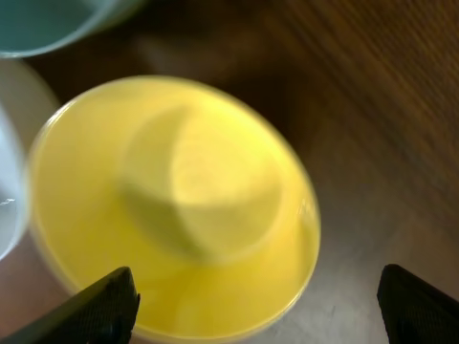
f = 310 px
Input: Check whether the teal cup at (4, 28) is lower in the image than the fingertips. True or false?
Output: false
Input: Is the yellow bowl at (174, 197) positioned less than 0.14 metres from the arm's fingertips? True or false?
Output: true
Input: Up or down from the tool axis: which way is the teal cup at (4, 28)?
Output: up
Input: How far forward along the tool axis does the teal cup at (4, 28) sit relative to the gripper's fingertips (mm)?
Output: 65 millimetres
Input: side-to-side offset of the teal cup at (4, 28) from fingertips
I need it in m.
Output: left: 0.102 metres
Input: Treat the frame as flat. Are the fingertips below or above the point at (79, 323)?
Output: above
